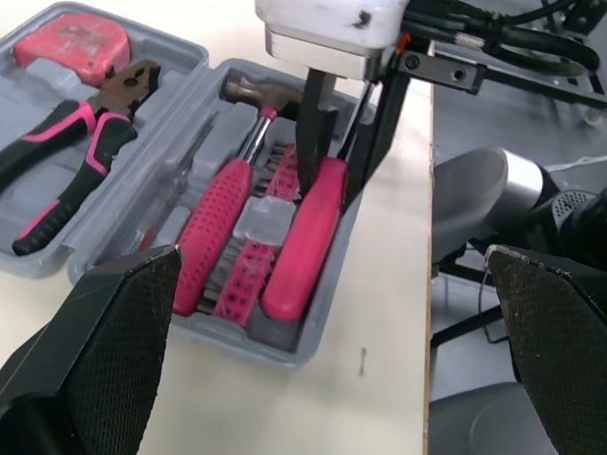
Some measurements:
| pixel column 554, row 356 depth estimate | 7.8 cm. |
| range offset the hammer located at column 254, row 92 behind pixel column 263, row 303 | 9.0 cm. |
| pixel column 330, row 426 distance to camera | 20.4 cm. |
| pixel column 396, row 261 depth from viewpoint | 26.7 cm. |
